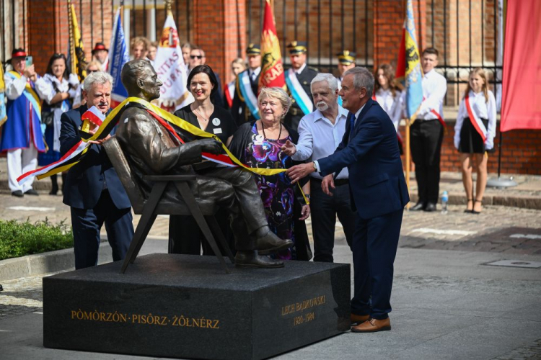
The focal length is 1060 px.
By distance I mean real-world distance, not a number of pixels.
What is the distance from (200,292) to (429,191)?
28.2 feet

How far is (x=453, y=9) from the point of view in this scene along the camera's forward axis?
22.8 meters

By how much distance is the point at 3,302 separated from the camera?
28.1 ft

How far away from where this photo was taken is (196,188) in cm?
698

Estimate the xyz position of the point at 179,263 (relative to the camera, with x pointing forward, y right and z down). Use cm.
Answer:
(743, -64, 59)

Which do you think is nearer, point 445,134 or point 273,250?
point 273,250

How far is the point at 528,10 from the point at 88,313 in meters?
4.05

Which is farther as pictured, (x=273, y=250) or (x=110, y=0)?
(x=110, y=0)

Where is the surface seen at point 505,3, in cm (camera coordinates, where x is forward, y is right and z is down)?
(830, 184, -138)

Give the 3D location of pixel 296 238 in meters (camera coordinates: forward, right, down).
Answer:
(8.17, 0.20, 0.45)

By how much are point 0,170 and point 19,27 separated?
7.09m

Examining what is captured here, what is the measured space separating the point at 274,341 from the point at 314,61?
897 inches

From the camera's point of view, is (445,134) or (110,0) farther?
(110,0)

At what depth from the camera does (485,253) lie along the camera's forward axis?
36.3 ft

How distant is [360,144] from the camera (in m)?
7.17

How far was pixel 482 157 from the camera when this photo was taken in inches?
569

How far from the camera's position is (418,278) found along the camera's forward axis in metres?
9.61

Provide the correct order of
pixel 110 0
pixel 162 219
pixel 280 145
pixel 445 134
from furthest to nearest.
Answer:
1. pixel 110 0
2. pixel 445 134
3. pixel 162 219
4. pixel 280 145

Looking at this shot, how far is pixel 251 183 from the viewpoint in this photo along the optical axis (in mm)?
7031

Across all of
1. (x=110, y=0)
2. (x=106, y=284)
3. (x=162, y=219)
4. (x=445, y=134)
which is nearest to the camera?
(x=106, y=284)

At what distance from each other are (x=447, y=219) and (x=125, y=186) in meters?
7.44

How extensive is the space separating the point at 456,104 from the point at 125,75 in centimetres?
1432

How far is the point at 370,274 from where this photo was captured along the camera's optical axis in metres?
7.28
